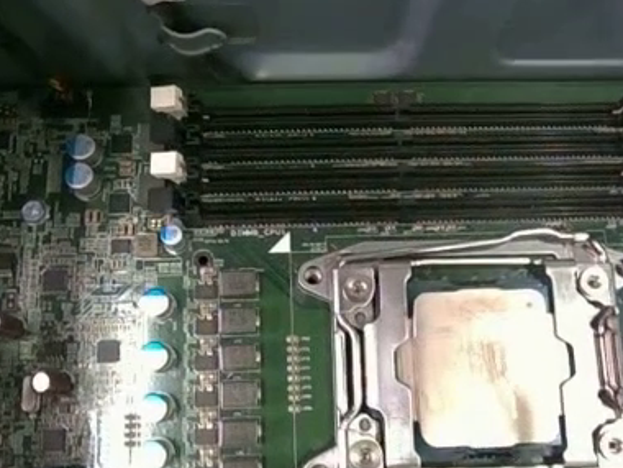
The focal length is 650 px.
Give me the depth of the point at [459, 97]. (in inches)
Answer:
Maybe 8.2 in.
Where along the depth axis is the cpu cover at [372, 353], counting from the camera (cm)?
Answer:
Estimated at 18.1 cm.
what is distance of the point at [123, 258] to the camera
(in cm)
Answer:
19.2 cm, roughly.
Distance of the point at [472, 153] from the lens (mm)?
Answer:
Maybe 201 mm.
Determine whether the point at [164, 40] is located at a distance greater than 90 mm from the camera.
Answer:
Yes
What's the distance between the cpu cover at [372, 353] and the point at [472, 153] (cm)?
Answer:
Somewhere around 7.0 cm.
